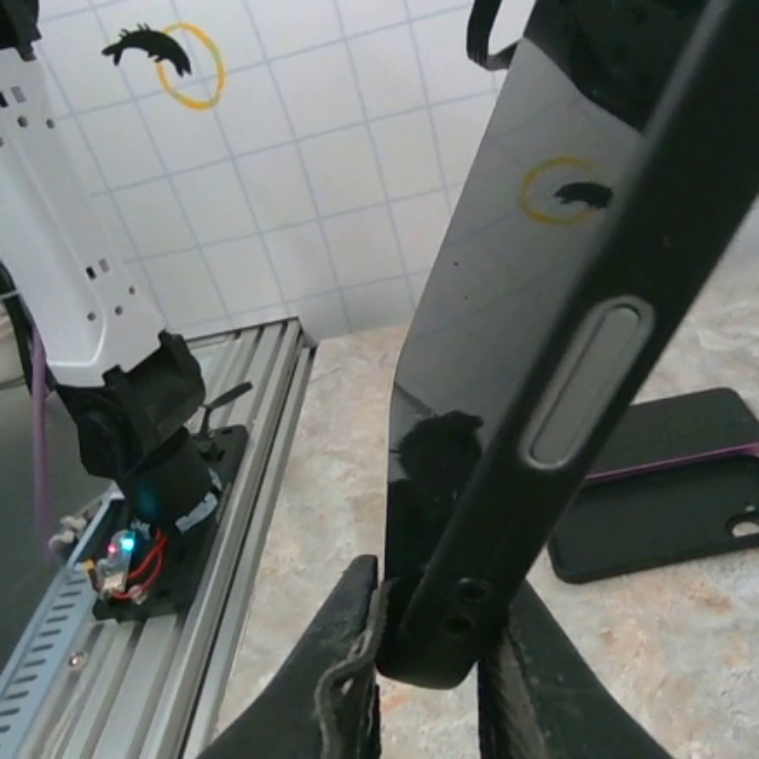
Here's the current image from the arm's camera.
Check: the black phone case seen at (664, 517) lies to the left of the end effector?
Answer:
No
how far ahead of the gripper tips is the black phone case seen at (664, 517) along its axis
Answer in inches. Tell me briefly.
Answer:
Approx. 10 inches.
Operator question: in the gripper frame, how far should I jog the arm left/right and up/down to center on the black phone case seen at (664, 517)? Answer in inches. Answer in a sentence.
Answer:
It's 6 inches right and 8 inches down in the gripper's frame.
